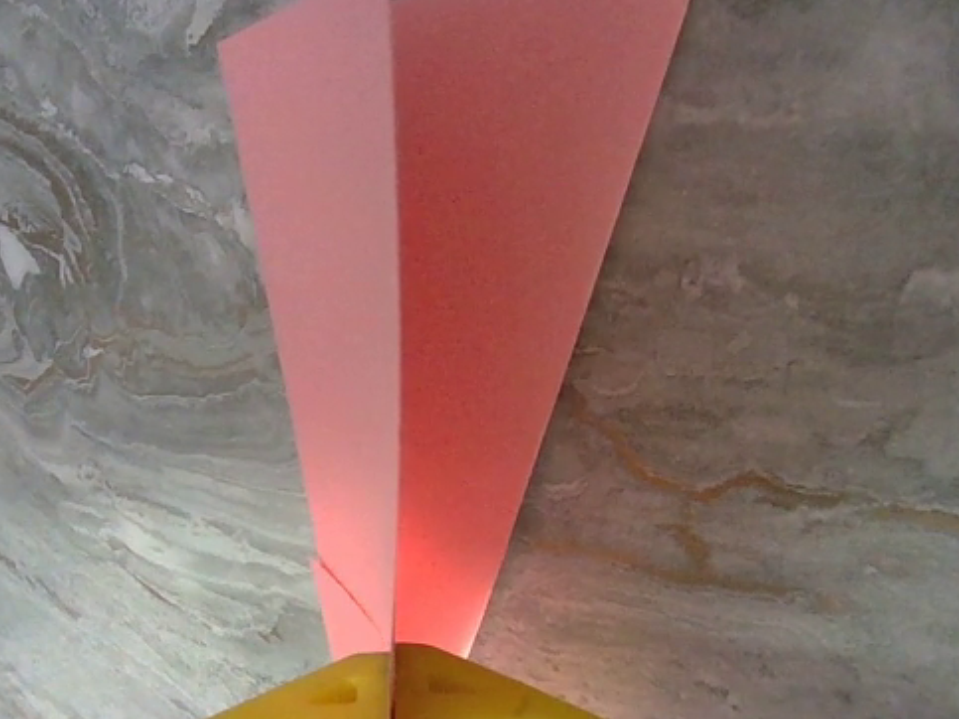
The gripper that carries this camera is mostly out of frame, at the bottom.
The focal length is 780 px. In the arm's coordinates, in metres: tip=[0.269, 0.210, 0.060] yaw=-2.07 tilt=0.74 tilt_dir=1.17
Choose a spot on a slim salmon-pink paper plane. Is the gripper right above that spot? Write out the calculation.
Slim salmon-pink paper plane: pixel (441, 140)
Where the gripper would land: (581, 511)
Error right in the image: about -0.026 m
Error up in the image: about 0.054 m
Image right, in the arm's axes = (cos(yaw), sin(yaw)) = (cos(-2.07), sin(-2.07)) = (-0.479, -0.878)
Image up, in the arm's axes = (-sin(yaw), cos(yaw)) = (0.878, -0.479)
Move = error right * image right + error up * image up = -0.026 * (-0.479, -0.878) + 0.054 * (0.878, -0.479) = (0.060, -0.003) m
Goal = tip + move = (0.269, 0.210) + (0.060, -0.003) = (0.329, 0.207) m
Length of the move = sqrt(0.060^2 + (-0.003)^2) = 0.060 m
Lined up (within 0.02 m)? 0.060 >= 0.02, so no
